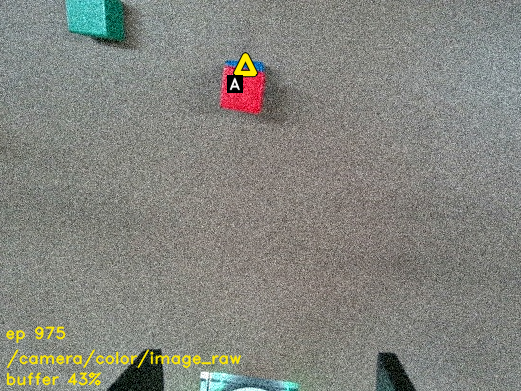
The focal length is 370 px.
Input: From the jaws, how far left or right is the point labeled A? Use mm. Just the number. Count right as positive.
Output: -55
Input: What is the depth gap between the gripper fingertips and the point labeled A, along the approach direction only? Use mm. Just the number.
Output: 350
